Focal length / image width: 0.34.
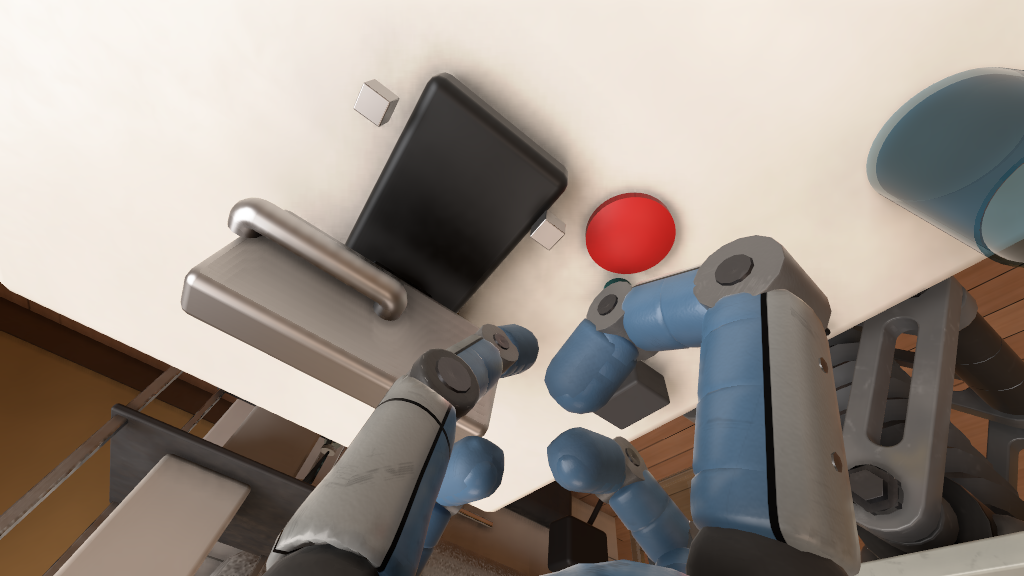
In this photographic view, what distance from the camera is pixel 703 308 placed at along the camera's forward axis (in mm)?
64

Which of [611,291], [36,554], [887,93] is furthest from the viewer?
[36,554]

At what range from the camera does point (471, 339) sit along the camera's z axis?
0.315ft

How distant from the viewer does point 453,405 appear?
7.1 centimetres

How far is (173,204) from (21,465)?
2.100 meters

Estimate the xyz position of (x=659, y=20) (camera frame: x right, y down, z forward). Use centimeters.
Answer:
(7.7, -13.9, 19.5)

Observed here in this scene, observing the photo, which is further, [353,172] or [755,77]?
[353,172]

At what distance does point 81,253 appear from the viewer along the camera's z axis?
351 mm

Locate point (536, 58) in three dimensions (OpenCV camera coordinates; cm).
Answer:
(1.4, -13.0, 21.3)

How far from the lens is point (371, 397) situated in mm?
192

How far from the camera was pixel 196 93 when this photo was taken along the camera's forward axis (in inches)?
9.82

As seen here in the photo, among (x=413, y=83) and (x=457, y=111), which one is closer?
(x=457, y=111)

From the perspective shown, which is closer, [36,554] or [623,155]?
[623,155]

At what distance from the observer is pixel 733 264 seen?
6.2 centimetres

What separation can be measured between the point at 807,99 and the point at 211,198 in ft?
1.351

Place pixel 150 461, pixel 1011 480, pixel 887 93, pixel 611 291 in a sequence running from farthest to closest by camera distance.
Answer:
pixel 150 461, pixel 1011 480, pixel 887 93, pixel 611 291

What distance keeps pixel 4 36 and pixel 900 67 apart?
535 millimetres

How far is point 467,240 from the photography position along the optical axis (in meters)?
0.256

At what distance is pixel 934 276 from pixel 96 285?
0.714 metres

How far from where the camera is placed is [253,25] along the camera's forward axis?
22.1 centimetres

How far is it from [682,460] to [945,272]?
176.0 cm

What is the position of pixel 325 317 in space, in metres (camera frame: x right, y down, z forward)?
(-0.092, 0.015, 0.185)

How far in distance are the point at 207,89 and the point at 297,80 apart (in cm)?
6.6
